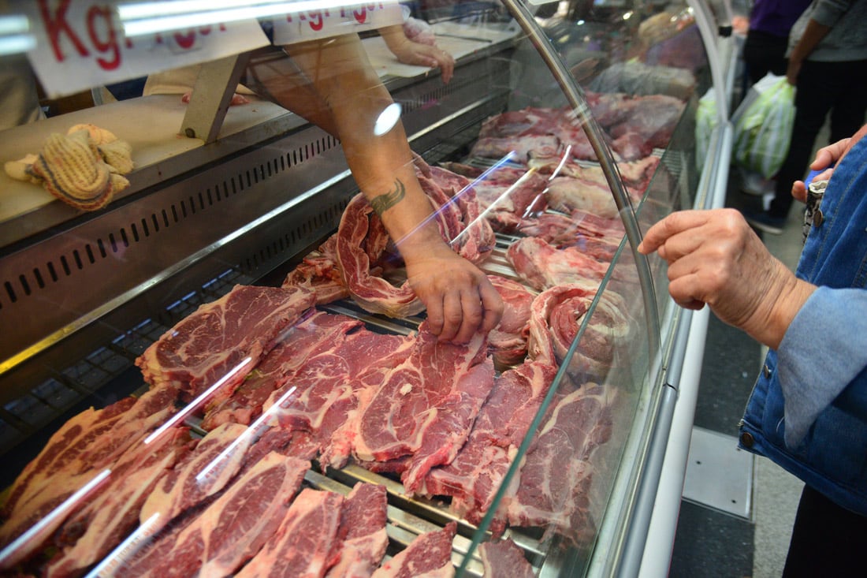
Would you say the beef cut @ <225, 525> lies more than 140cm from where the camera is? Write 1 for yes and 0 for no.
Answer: 0
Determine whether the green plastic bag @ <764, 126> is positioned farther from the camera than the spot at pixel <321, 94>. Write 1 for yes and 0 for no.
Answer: 1
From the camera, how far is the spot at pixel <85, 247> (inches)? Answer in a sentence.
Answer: Measured from the camera, the spot at pixel <85, 247> is 29.9in away.
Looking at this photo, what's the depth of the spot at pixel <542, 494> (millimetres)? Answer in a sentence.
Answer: The distance between the lens and the spot at pixel <542, 494> is 711mm.
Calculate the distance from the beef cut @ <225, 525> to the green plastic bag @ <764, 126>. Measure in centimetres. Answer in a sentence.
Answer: Between the beef cut @ <225, 525> and the green plastic bag @ <764, 126>, the distance is 190.3cm.
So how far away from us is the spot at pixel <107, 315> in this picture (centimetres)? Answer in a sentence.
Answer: The estimated depth of the spot at pixel <107, 315> from the camera is 79.6cm.
